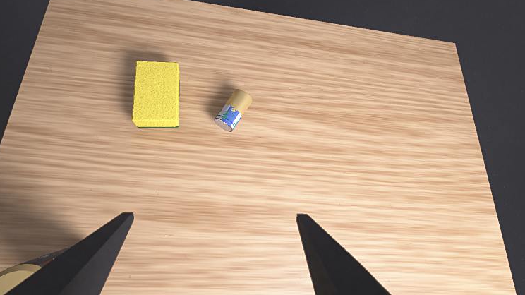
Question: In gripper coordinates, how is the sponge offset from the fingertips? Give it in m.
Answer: left 0.107; up 0.014; forward 0.257

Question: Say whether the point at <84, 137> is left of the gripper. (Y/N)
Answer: Y

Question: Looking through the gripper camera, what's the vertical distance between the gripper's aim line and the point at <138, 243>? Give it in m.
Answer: down 0.171

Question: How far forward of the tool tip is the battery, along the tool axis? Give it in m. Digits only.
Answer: 0.264

